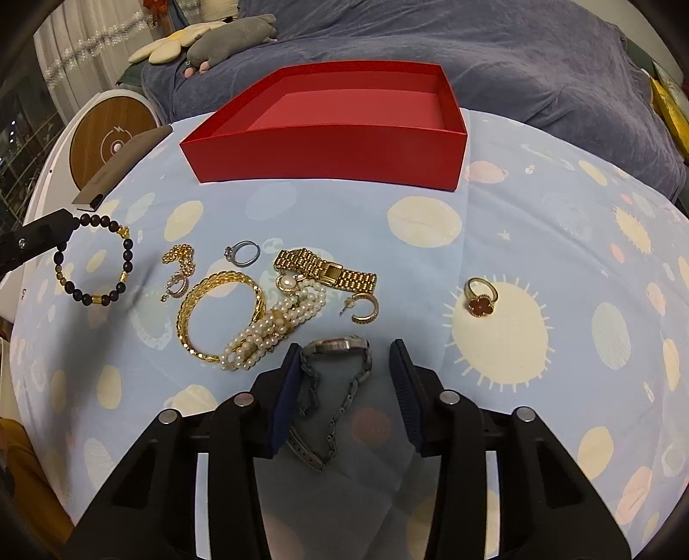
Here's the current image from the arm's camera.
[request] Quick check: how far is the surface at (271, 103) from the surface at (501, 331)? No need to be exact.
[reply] 39 cm or so.
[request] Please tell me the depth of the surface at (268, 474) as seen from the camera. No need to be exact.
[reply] Roughly 10 cm from the viewpoint.
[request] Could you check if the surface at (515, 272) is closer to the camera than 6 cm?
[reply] No
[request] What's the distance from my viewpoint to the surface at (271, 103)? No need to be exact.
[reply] It's roughly 31 cm from the lens.
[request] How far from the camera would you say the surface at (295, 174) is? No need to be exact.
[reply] That's 20 cm.
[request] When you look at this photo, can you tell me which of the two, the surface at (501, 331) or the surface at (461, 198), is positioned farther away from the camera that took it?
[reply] The surface at (461, 198) is more distant.
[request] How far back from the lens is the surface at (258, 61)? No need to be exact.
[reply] It's 63 cm away.
